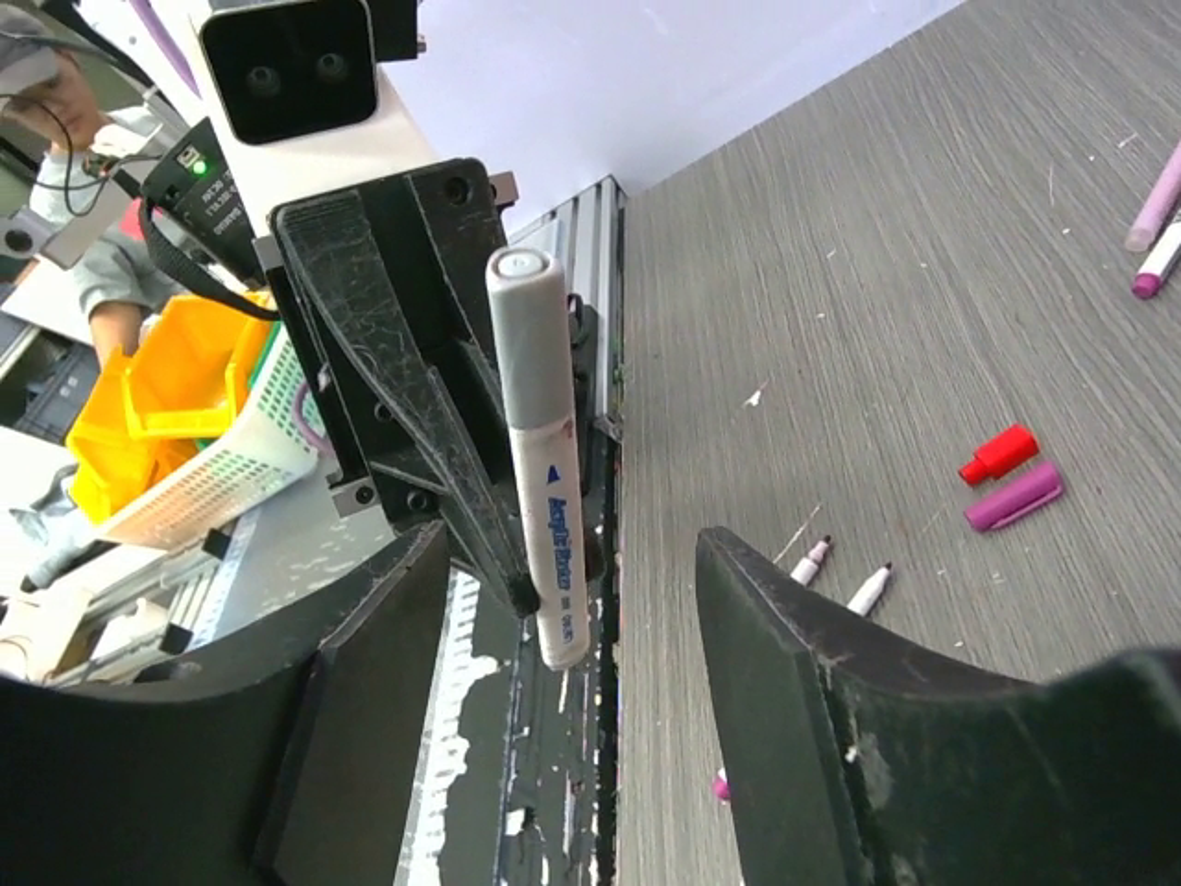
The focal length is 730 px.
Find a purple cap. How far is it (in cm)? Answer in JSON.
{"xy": [1036, 488], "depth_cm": 31.3}
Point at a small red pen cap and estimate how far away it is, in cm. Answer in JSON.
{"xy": [1015, 443], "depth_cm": 32.7}
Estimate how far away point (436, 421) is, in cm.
18.0
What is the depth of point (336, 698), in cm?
8.1
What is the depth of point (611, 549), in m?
0.468
